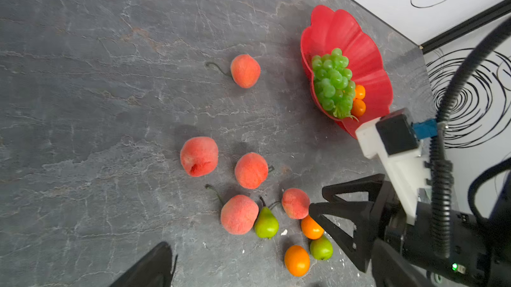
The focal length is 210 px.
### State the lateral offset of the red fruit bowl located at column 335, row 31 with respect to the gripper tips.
13.7 centimeters to the right

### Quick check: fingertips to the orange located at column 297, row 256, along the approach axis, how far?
11.6 centimeters

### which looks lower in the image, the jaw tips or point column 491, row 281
point column 491, row 281

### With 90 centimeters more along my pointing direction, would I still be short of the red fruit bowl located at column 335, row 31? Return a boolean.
false

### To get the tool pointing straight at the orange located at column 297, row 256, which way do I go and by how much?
3.4 centimeters to the right, 17.5 centimeters down

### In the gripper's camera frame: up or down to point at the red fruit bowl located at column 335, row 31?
up

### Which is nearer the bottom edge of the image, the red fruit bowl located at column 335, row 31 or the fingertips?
the fingertips

